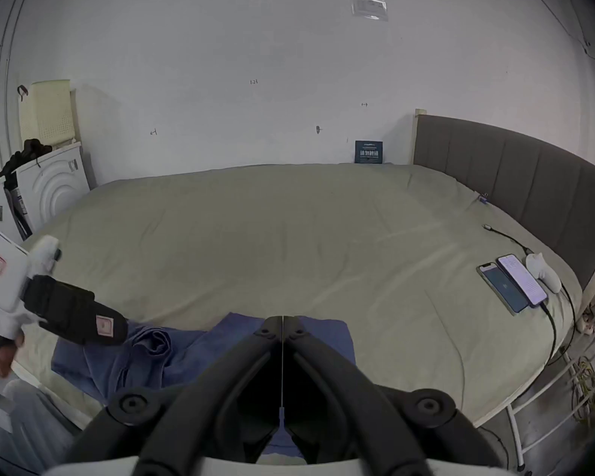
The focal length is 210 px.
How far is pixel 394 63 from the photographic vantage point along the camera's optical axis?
866 millimetres

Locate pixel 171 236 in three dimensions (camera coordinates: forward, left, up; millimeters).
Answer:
(468, 310, -1)

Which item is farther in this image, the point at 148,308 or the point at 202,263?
the point at 202,263

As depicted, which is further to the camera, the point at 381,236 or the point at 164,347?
the point at 381,236

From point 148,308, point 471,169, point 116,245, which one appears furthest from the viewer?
point 471,169

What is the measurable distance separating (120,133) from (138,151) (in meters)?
0.197

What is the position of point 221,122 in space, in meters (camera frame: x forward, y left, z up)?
(1.004, 0.409, 0.631)

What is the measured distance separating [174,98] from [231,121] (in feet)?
1.257

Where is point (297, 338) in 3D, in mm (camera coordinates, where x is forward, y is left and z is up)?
(86, 0, -44)

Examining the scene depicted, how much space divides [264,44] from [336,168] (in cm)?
77.4

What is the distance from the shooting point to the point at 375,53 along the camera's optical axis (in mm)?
838

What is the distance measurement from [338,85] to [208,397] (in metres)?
1.268

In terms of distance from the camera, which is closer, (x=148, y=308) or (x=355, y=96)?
(x=148, y=308)

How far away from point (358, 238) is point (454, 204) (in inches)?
16.15

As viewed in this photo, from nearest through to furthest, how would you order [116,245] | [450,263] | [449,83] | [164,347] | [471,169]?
[164,347], [450,263], [116,245], [471,169], [449,83]

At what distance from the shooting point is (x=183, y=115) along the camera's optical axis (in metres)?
0.954

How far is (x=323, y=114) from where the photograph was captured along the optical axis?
3.376 ft

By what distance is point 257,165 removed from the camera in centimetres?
109.8

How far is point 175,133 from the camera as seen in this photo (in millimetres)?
1003

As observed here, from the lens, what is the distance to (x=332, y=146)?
112.7cm

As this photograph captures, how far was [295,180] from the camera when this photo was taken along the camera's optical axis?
0.826m

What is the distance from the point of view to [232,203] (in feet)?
2.075

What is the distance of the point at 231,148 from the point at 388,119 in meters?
0.933
